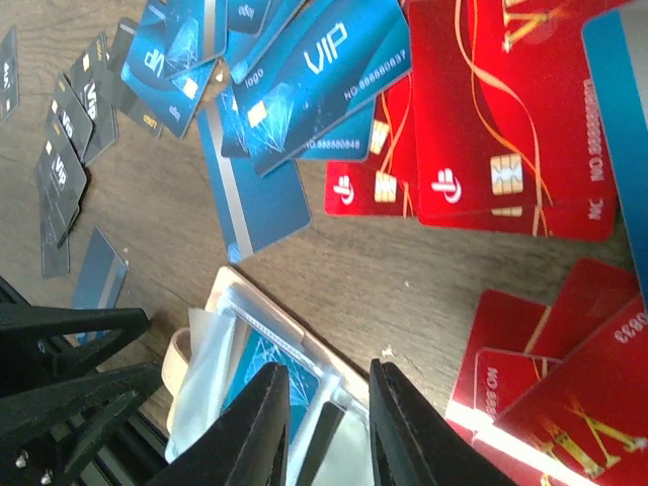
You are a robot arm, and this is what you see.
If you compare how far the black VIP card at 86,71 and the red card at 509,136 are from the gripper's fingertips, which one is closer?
red card
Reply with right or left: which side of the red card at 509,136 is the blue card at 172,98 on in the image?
left
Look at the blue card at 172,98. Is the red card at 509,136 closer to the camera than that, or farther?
closer
